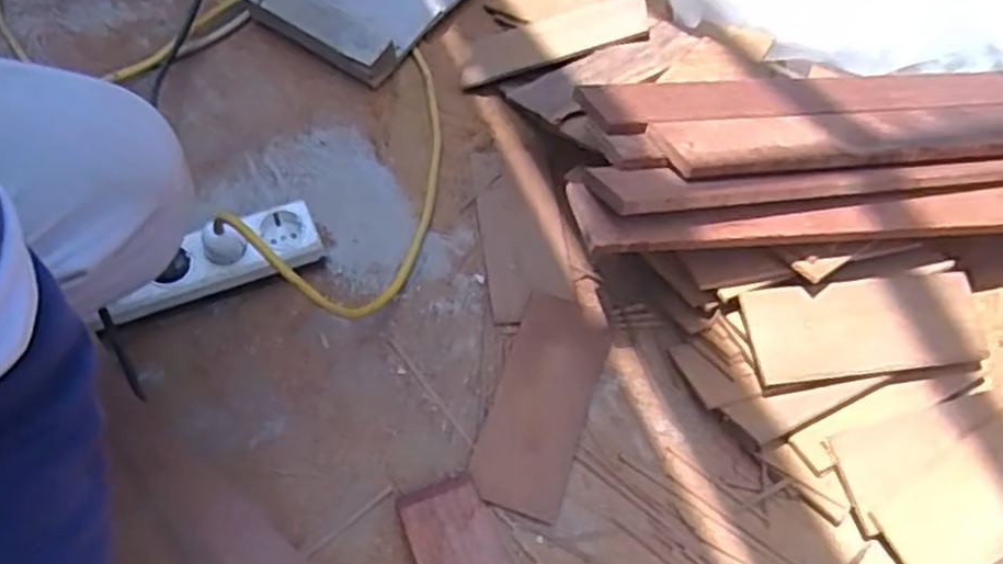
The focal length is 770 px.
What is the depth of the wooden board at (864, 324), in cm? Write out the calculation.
Edges: (747, 341), (979, 311)
Actual size: about 19.1 cm
Apparent size = sqrt((979 - 747)^2 + (341 - 311)^2) = 234 px
Depth = focal length * actual size / apparent size = 770 * 19.1 / 234 = 62.9 cm
